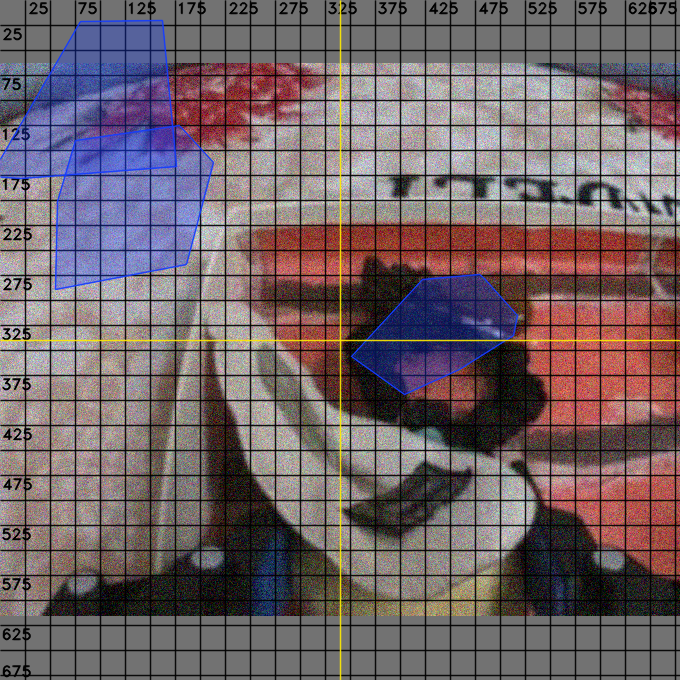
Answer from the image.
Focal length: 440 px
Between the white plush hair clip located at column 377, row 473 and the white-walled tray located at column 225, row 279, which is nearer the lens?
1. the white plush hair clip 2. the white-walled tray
1
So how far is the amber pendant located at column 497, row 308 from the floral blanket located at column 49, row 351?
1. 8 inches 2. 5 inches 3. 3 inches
1
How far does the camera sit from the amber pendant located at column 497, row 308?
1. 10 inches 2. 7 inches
2
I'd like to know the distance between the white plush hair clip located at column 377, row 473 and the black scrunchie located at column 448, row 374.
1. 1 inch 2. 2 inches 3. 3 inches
3
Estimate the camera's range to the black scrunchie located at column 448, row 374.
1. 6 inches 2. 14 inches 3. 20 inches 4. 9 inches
1
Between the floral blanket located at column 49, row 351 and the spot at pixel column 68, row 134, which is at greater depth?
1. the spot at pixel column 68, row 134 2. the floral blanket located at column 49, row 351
1
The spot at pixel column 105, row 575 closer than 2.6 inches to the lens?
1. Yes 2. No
2
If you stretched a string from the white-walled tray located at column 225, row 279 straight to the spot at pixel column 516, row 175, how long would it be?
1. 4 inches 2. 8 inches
2
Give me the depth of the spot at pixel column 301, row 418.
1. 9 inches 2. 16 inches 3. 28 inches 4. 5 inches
4
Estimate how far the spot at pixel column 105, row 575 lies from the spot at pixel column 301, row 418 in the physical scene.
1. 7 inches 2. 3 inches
2
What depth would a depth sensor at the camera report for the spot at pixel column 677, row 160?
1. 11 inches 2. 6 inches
1
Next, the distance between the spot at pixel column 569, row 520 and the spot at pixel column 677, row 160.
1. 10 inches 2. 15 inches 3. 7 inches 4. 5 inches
2
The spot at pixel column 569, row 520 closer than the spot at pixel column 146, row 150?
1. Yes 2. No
1
